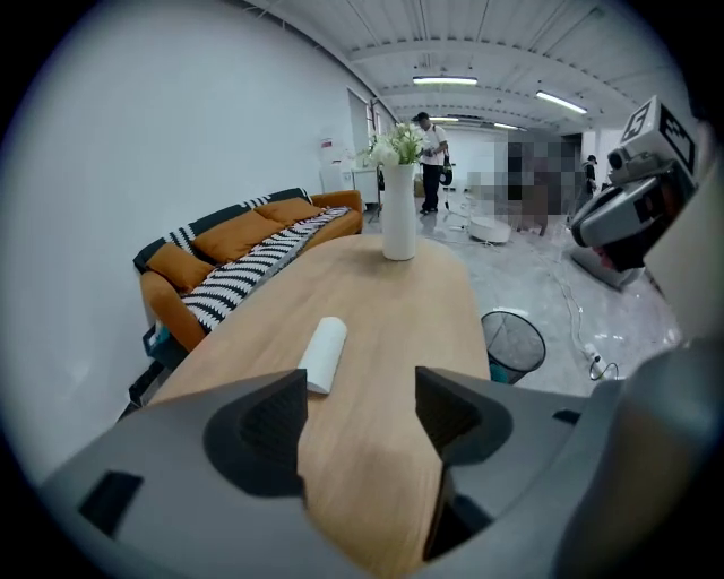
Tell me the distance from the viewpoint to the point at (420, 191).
Its depth is about 4.423 m.
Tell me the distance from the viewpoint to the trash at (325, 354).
Its depth is about 0.212 m.
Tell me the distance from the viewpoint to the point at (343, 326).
Its depth is about 0.258 m.
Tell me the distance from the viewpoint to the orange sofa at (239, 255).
Its depth is about 0.794 m.
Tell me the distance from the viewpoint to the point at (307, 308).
Its depth is about 0.336 m.
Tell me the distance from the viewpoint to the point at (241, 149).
Its depth is about 0.955 m.
